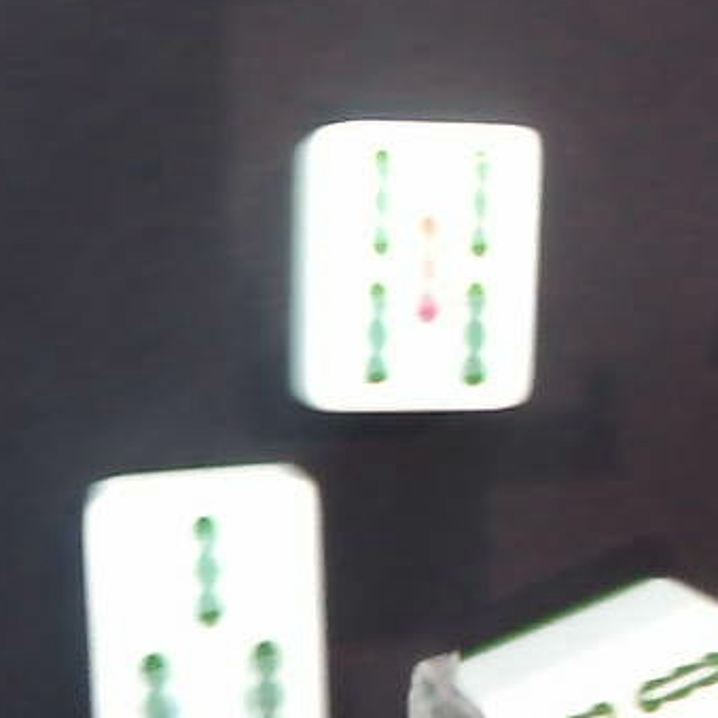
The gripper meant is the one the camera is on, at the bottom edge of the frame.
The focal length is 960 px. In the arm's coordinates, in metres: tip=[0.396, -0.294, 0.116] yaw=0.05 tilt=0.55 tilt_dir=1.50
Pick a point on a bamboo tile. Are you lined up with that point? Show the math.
Bamboo tile: at (208, 623)
Where the gripper would land: (157, 598)
Gap right in the picture ≈ 0.008 m
Gap up in the picture ≈ -0.003 m
Picture right, in the arm's axes = (cos(yaw), sin(yaw)) = (cos(0.05), sin(0.05)) = (0.999, 0.050)
Picture up, in the arm's axes = (-sin(yaw), cos(yaw)) = (-0.050, 0.999)
Move = gap right · picture right + gap up · picture up = 0.008 · (0.999, 0.050) + (-0.003) · (-0.050, 0.999) = (0.008, -0.003) m
Goal = tip + move = (0.396, -0.294) + (0.008, -0.003) = (0.404, -0.297) m
Length of the move = √(0.008² + (-0.003)²) = 0.009 m
Lined up (within 0.02 m)? 0.009 < 0.02, so yes
